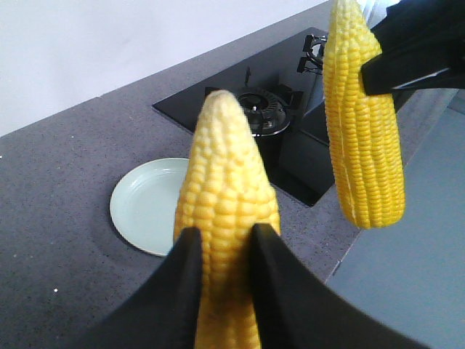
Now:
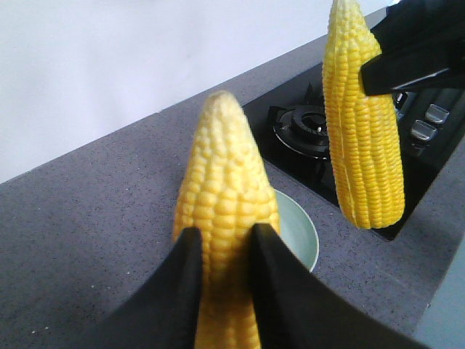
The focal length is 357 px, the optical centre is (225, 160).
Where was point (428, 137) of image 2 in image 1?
hidden
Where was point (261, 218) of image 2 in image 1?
moved
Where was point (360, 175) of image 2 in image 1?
moved
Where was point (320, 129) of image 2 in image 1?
[255, 108]
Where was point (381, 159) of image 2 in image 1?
moved
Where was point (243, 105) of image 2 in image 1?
[185, 89]
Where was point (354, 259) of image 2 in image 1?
hidden
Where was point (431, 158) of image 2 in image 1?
hidden
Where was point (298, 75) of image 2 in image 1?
[246, 61]
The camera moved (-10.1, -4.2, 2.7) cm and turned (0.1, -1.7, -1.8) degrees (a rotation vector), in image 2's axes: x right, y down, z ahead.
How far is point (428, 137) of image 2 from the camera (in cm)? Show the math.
Same point in image 1: hidden, so can't triangulate
Depth by eye ≈ 77.2 cm
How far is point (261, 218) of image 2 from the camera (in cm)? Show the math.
Same point in image 1: it moved, so can't triangulate
Depth by eye ≈ 11.5 cm
